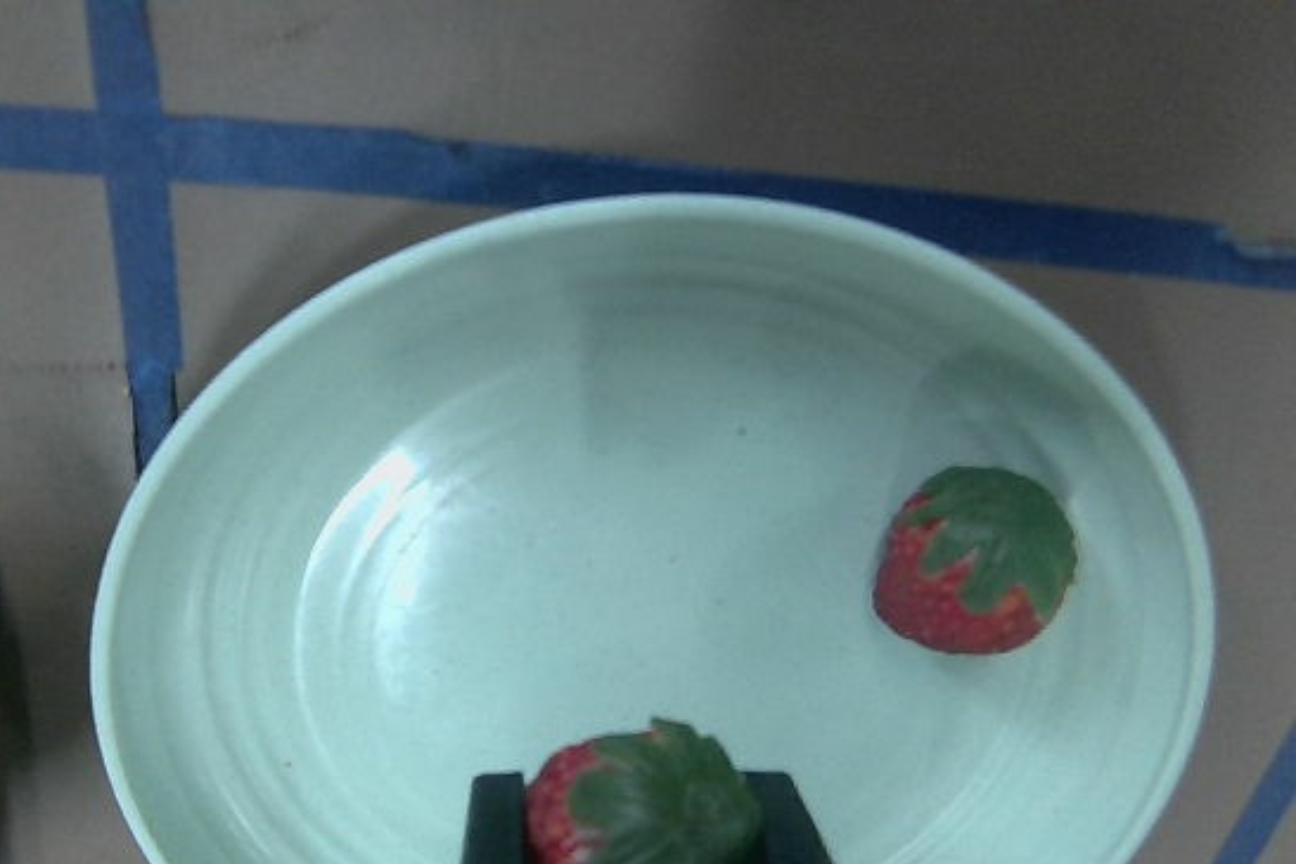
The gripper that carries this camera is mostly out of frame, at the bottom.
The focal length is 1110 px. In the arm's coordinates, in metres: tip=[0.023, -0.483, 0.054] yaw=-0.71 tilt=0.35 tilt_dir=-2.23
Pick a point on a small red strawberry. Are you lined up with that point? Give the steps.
Small red strawberry: pixel (977, 569)
Spot straight below the gripper: (637, 833)
Error right in the picture ≈ 0.056 m
Error up in the picture ≈ 0.021 m
Picture right, in the arm's axes = (cos(yaw), sin(yaw)) = (cos(-0.71), sin(-0.71)) = (0.758, -0.652)
Picture up, in the arm's axes = (-sin(yaw), cos(yaw)) = (0.652, 0.758)
Move = error right × picture right + error up × picture up = 0.056 × (0.758, -0.652) + 0.021 × (0.652, 0.758) = (0.056, -0.021) m
New position = tip + move = (0.023, -0.483) + (0.056, -0.021) = (0.079, -0.504) m
Length of the move = √(0.056² + (-0.021)²) = 0.060 m
Lined up (within 0.02 m)? 0.060 ≥ 0.02, so no
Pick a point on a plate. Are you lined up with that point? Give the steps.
Plate: pixel (562, 479)
Spot straight below the gripper: (637, 833)
Error right in the picture ≈ -0.010 m
Error up in the picture ≈ 0.027 m
Picture right, in the arm's axes = (cos(yaw), sin(yaw)) = (cos(-0.71), sin(-0.71)) = (0.758, -0.652)
Picture up, in the arm's axes = (-sin(yaw), cos(yaw)) = (0.652, 0.758)
Move = error right × picture right + error up × picture up = -0.010 × (0.758, -0.652) + 0.027 × (0.652, 0.758) = (0.010, 0.027) m
New position = tip + move = (0.023, -0.483) + (0.010, 0.027) = (0.033, -0.456) m
Length of the move = √(0.010² + 0.027²) = 0.029 m
Lined up (within 0.02 m)? 0.029 ≥ 0.02, so no
